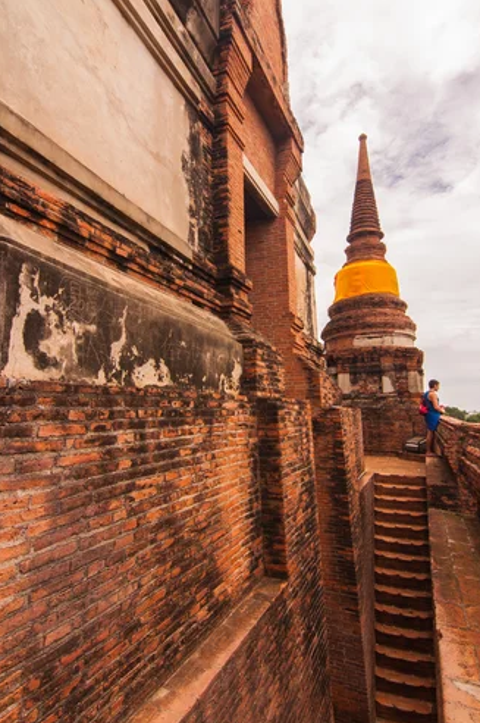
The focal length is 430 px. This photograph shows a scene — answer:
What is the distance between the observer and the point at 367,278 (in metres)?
13.5

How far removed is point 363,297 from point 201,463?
11.4 metres

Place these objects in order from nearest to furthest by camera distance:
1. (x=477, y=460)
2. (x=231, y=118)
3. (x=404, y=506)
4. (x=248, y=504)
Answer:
(x=248, y=504) < (x=231, y=118) < (x=477, y=460) < (x=404, y=506)

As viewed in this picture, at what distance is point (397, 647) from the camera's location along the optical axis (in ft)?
20.0

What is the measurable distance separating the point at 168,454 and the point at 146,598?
717mm

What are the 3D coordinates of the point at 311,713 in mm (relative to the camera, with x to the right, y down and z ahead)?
(621, 3003, 3783)

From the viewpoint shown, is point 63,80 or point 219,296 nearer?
point 63,80

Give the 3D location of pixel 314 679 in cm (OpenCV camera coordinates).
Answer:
(67, 282, 392)

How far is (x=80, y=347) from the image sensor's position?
1.97 metres

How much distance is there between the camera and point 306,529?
13.6 ft

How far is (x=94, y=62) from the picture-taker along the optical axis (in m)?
2.74

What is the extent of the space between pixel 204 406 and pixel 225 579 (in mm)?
1199

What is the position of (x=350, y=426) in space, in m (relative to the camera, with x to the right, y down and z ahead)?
(1.59, 0.93, 6.18)

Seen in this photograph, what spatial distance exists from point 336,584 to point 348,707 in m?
1.50

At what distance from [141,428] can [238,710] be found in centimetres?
181

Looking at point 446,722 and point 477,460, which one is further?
point 477,460

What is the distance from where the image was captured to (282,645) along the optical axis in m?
3.34

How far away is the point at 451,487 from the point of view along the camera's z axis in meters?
6.28

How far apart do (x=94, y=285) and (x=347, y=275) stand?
12898mm

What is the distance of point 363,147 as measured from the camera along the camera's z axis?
16.3 m

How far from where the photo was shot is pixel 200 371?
3012 millimetres

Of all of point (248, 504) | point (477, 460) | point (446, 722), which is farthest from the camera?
point (477, 460)

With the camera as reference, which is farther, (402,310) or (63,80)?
(402,310)
